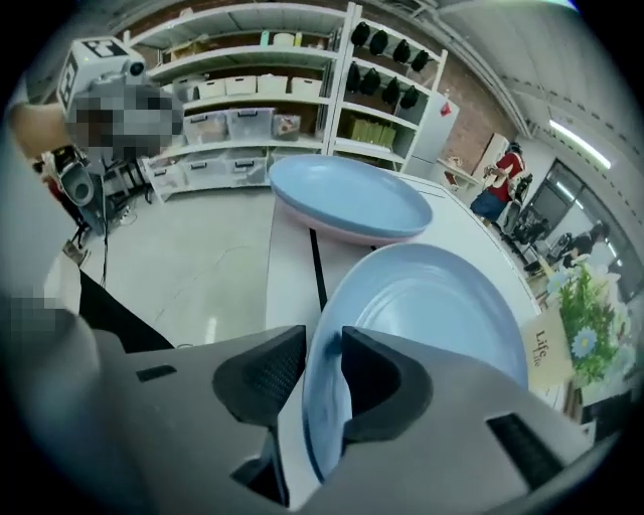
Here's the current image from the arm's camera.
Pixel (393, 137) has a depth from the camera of 1.65 meters.
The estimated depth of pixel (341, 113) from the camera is 1.49 meters.
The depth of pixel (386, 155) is 1.56 meters.
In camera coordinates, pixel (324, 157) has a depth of 0.29 meters.
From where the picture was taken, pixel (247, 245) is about 1.19 meters away.
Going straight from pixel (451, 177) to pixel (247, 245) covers 3.14 meters.
